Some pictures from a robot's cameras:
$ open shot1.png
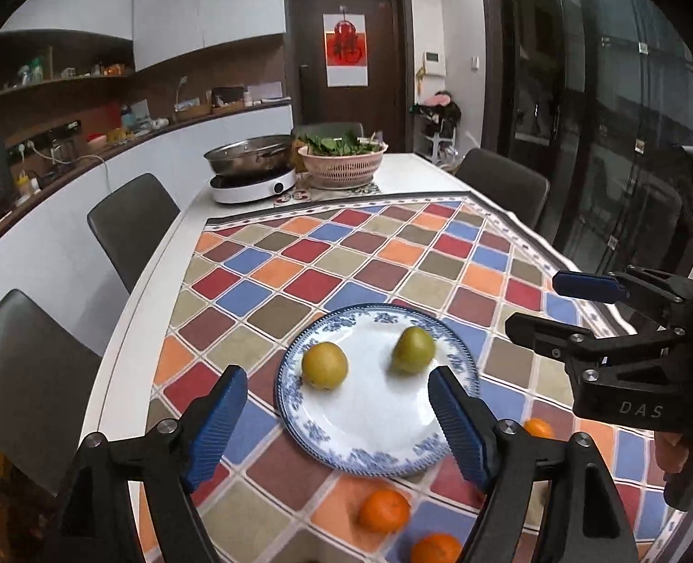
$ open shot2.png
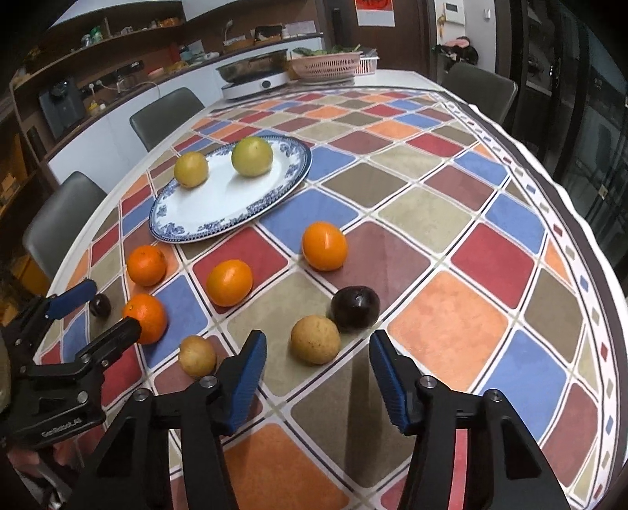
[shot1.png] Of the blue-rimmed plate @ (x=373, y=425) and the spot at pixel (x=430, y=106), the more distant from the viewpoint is the spot at pixel (x=430, y=106).
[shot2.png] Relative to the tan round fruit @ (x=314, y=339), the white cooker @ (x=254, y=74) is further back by 449 mm.
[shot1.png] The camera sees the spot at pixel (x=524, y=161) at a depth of 1722 mm.
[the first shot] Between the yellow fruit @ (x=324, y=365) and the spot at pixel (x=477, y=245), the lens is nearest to the yellow fruit @ (x=324, y=365).
